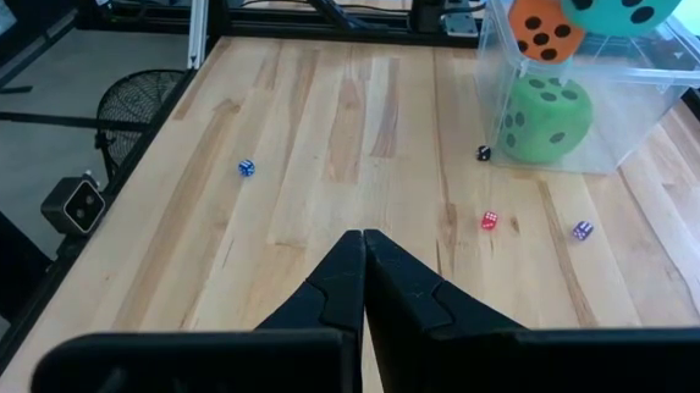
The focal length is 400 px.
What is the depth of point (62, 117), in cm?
188.8
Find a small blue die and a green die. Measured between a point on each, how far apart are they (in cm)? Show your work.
Small blue die: pixel (244, 166), depth ≈ 47.5 cm
Green die: pixel (546, 118), depth ≈ 41.6 cm
Gap in the image plane ≈ 33.2 cm
Depth gap = 47.5 - 41.6 = 5.9 cm
Total distance = √(gap in the image plane² + depth gap²) = √(33.2² + 5.9²) = 33.7 cm
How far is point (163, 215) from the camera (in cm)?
43.7
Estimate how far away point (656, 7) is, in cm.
33.7
